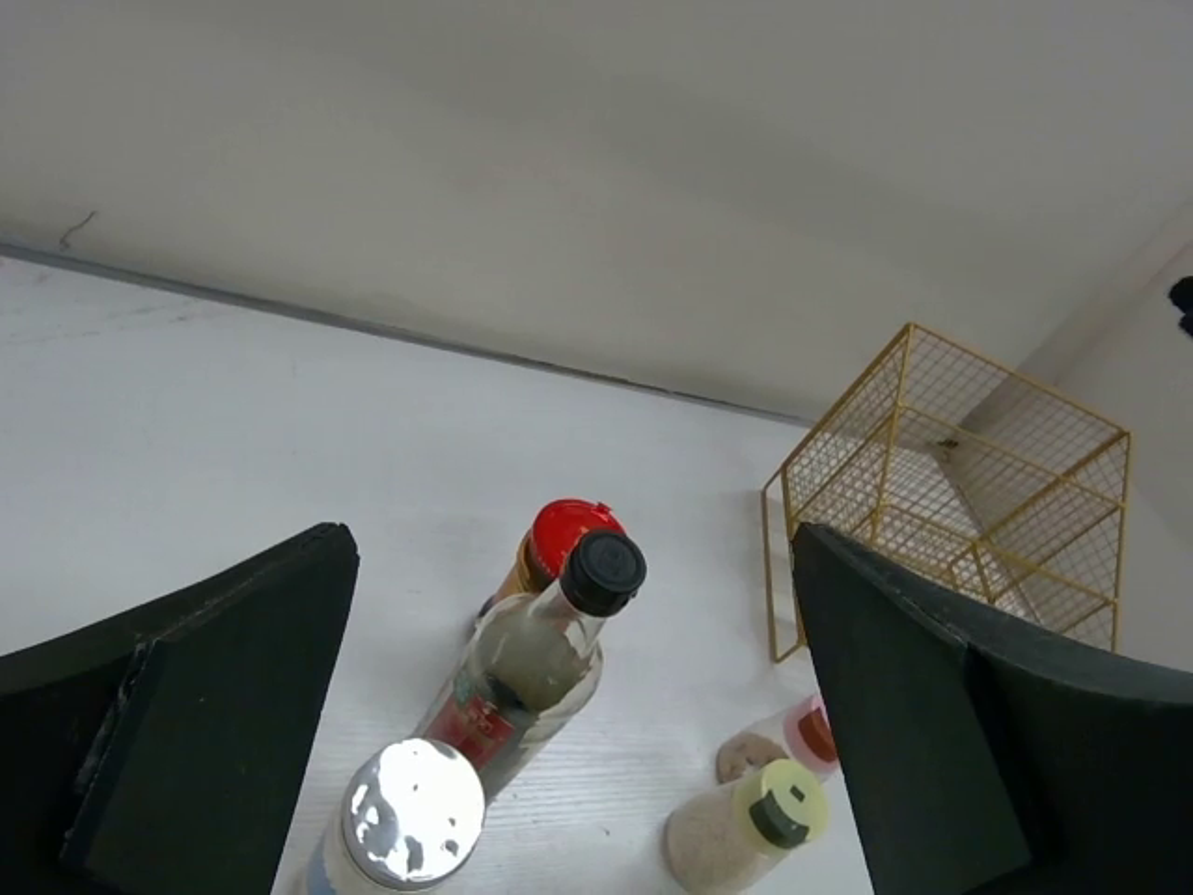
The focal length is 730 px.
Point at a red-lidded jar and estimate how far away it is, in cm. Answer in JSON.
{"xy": [565, 521], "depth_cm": 45.4}
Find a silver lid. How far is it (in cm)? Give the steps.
Position in the image: (416, 800)
Edge pixels: (343, 814), (483, 814)
Span in pixels = 483 - 343 = 140 px
Actual span ≈ 5.7 cm
Depth = focal length · actual span / span in pixels = 730 · 5.7 / 140 = 29.7 cm
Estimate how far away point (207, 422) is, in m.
0.548
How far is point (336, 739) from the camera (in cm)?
44.3
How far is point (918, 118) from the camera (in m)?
0.651
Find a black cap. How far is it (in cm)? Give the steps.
Position in the image: (603, 577)
Edge pixels: (576, 605), (629, 539)
Span in pixels = √((629 - 576)² + (605 - 539)²) = 85 px
Actual span ≈ 3.4 cm
Depth = focal length · actual span / span in pixels = 730 · 3.4 / 85 = 29.2 cm
